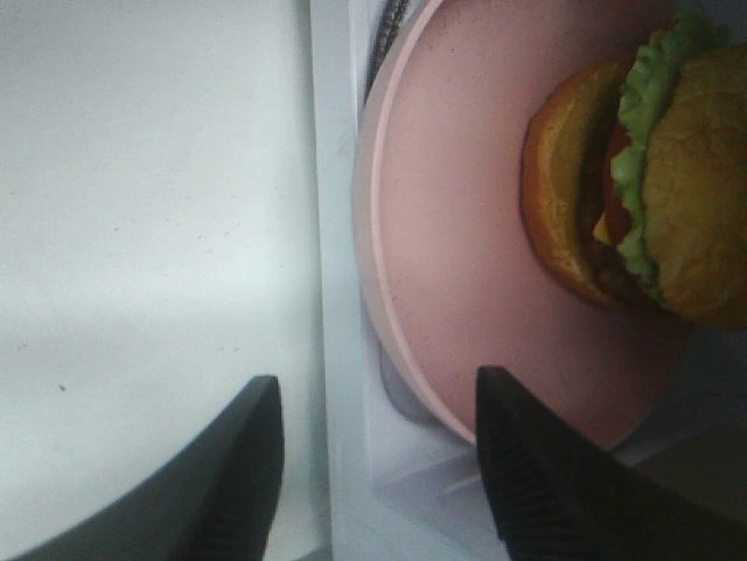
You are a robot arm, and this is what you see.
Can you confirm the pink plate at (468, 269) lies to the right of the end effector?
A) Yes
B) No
A
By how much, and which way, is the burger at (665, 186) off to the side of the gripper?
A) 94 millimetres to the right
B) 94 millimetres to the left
A
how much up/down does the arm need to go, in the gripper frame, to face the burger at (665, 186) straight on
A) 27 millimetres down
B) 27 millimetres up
B
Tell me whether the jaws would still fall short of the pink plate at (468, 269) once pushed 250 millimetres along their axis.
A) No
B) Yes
A
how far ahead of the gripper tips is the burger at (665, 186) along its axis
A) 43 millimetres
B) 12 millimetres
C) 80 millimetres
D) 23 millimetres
C
